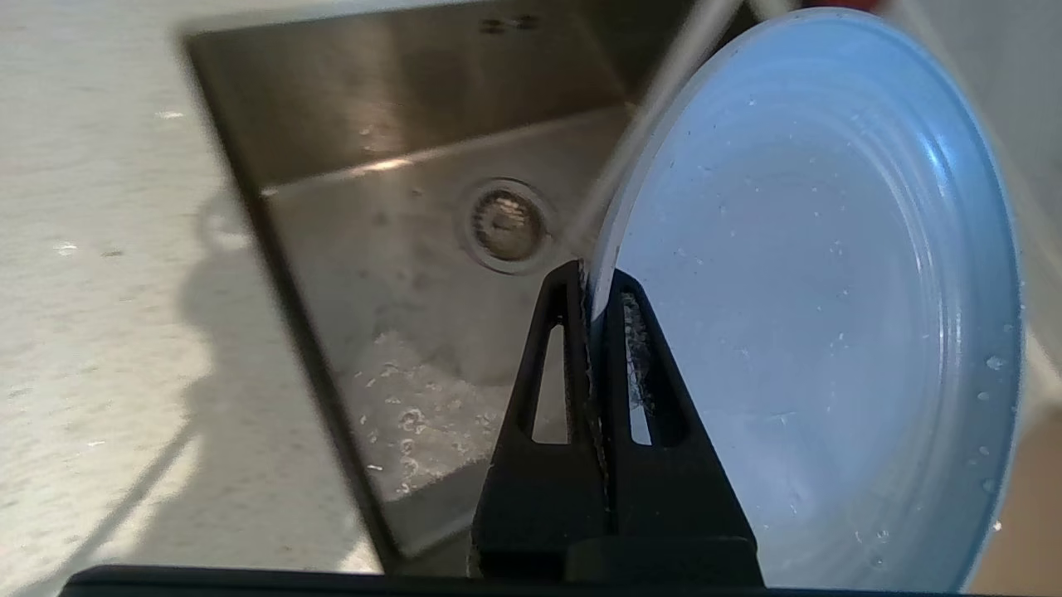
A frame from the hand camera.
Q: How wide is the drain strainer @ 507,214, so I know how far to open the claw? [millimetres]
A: The real-world width of the drain strainer @ 507,214 is close to 99 mm.
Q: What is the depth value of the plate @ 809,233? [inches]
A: From the lens, the plate @ 809,233 is about 7.2 in away.
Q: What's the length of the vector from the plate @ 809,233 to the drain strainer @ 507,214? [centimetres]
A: Going straight from the plate @ 809,233 to the drain strainer @ 507,214 covers 43.2 cm.
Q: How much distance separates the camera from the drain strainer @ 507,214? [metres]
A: The estimated depth of the drain strainer @ 507,214 from the camera is 0.590 m.
